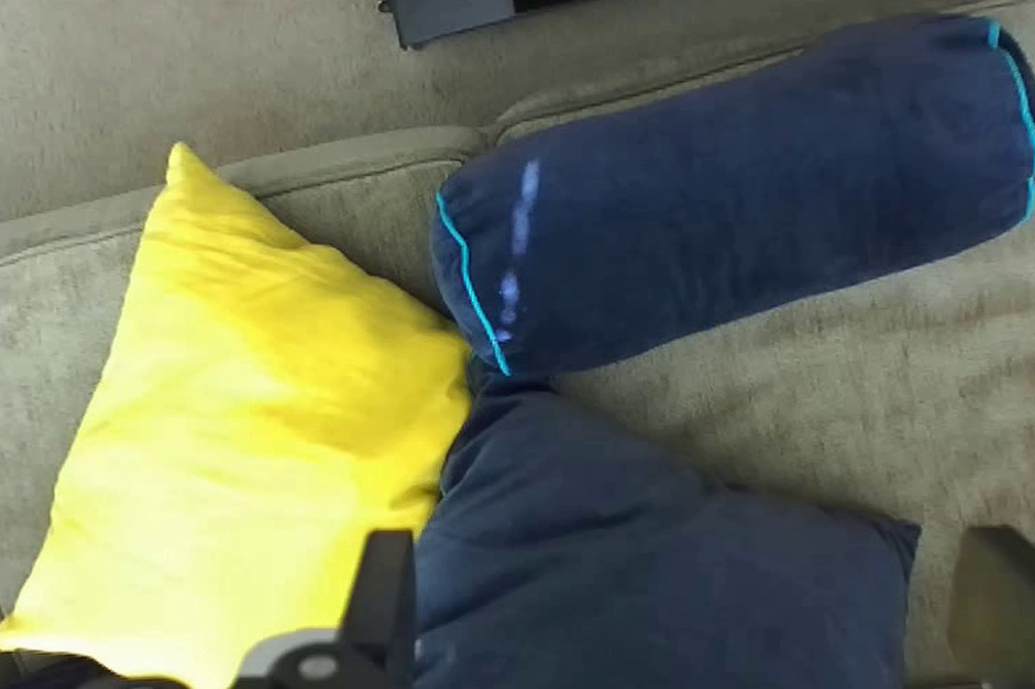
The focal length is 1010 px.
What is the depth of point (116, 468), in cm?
77.4
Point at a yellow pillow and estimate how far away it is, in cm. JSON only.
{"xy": [247, 446], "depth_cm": 73.7}
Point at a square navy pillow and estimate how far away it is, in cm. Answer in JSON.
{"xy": [673, 609], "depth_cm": 67.4}
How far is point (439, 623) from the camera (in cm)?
68.0
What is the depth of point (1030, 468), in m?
0.840
